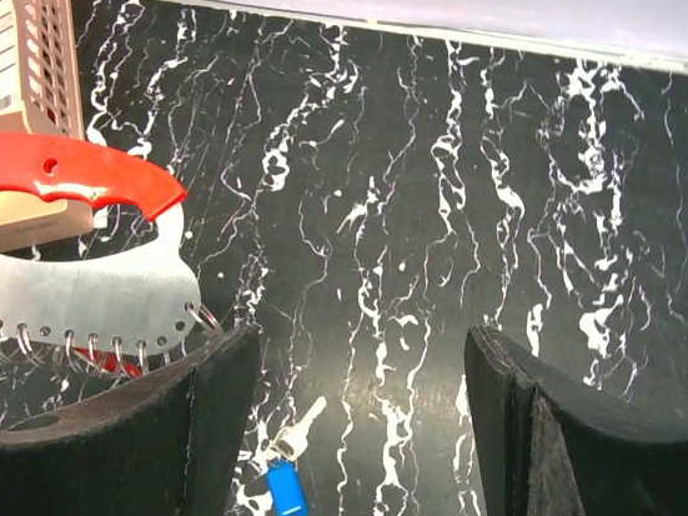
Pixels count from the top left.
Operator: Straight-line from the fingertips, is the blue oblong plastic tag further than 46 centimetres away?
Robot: no
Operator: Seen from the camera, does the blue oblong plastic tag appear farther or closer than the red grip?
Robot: farther
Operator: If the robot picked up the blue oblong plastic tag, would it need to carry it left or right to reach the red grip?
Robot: left
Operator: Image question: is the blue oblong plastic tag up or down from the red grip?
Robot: down
